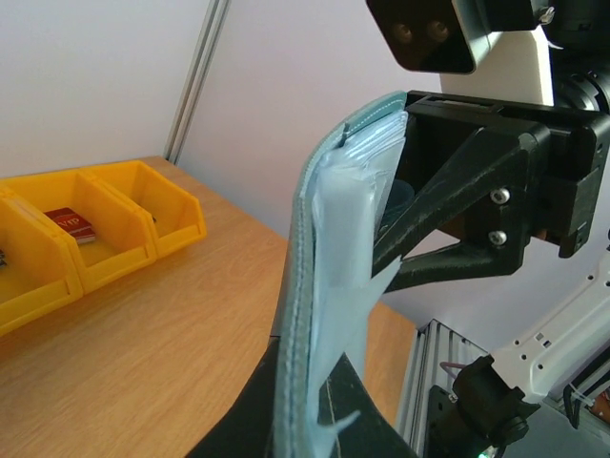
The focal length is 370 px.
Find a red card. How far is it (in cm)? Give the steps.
Location: (69, 221)
Opposite edges: (57, 210), (92, 241)
Span in pixels = √((92 − 57)² + (241 − 210)²) = 47 px
Physical span ≈ 7.1 cm
Distance from the camera = focal length × physical span ÷ span in pixels = 370 × 7.1 ÷ 47 = 55.9 cm
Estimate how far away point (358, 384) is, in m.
0.069
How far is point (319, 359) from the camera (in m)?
0.074
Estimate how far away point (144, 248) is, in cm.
52.9
